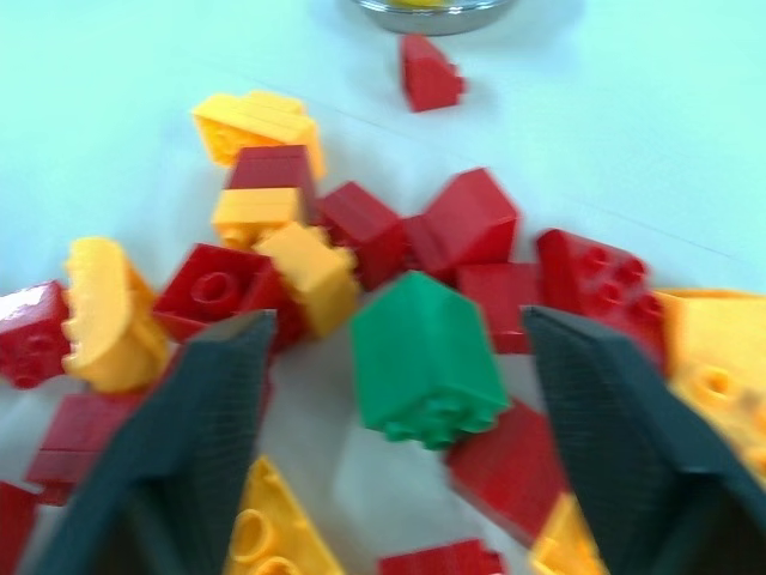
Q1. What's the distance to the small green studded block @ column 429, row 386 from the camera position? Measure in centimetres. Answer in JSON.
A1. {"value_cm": 11.5}

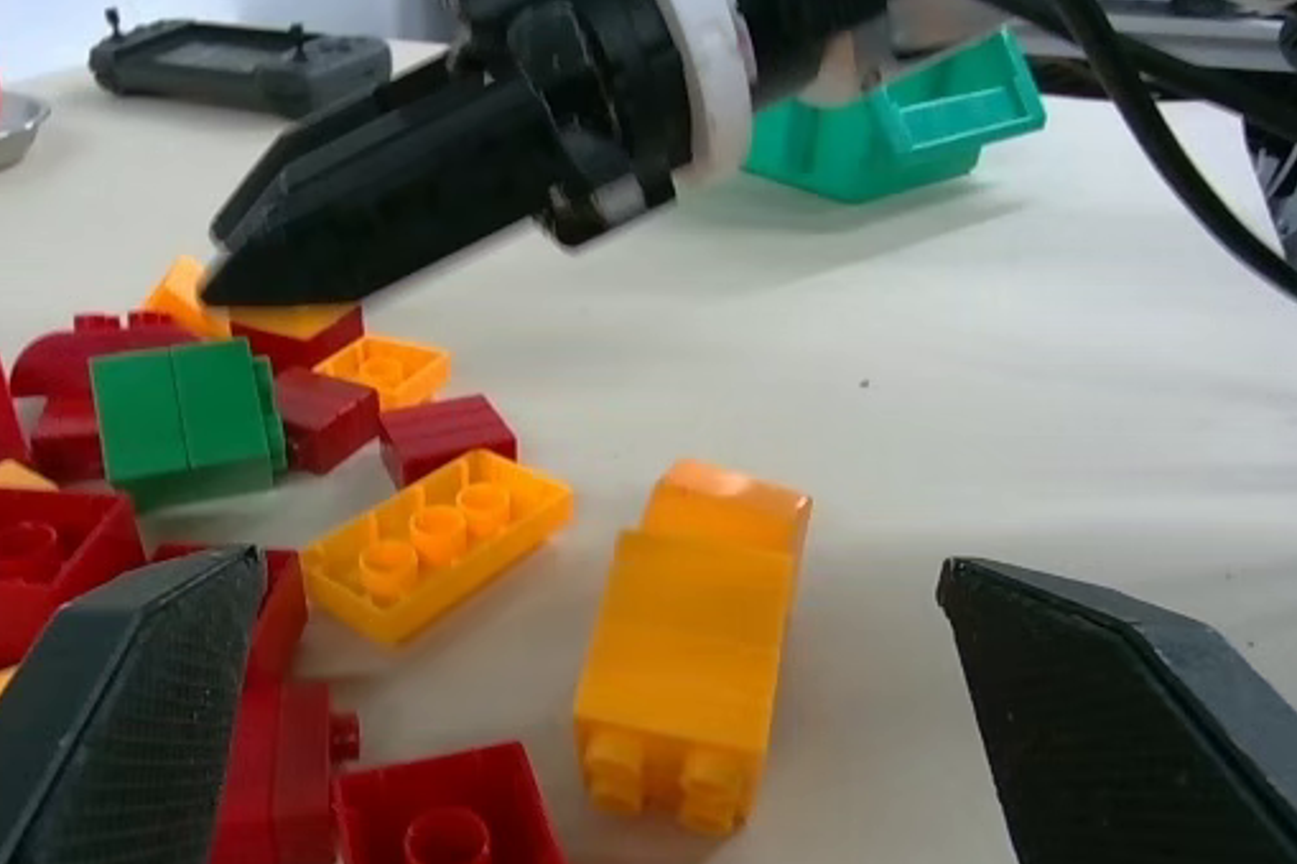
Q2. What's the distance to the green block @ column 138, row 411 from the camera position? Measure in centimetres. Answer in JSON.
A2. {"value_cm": 24.5}

